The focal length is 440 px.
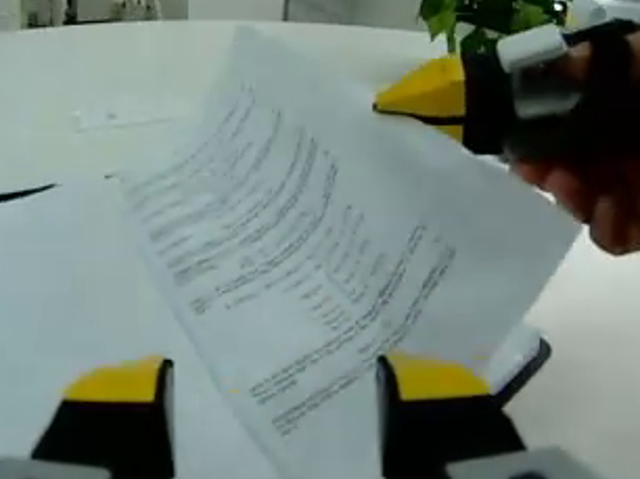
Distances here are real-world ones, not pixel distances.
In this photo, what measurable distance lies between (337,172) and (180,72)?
0.470 metres

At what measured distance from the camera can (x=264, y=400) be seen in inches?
8.12

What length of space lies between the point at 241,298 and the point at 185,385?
0.224 feet

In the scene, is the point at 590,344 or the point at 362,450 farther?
the point at 590,344

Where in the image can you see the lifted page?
(314, 241)

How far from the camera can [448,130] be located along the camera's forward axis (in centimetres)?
20.8

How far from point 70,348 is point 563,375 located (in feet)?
0.983

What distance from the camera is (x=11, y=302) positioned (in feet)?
0.707

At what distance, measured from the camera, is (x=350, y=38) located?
1044 mm

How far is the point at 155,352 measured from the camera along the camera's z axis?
216 mm

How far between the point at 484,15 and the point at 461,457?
80.7cm

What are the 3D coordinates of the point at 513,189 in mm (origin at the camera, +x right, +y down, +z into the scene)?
(83, -18, 175)

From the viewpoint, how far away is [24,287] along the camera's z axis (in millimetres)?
226

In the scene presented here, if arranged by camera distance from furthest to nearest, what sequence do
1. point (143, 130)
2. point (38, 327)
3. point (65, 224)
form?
point (143, 130) > point (65, 224) > point (38, 327)

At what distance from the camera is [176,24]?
902 millimetres

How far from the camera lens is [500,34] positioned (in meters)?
0.690

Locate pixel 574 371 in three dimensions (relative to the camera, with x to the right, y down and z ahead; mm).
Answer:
(174, 97, 258)

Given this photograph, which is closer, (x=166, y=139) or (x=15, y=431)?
(x=15, y=431)
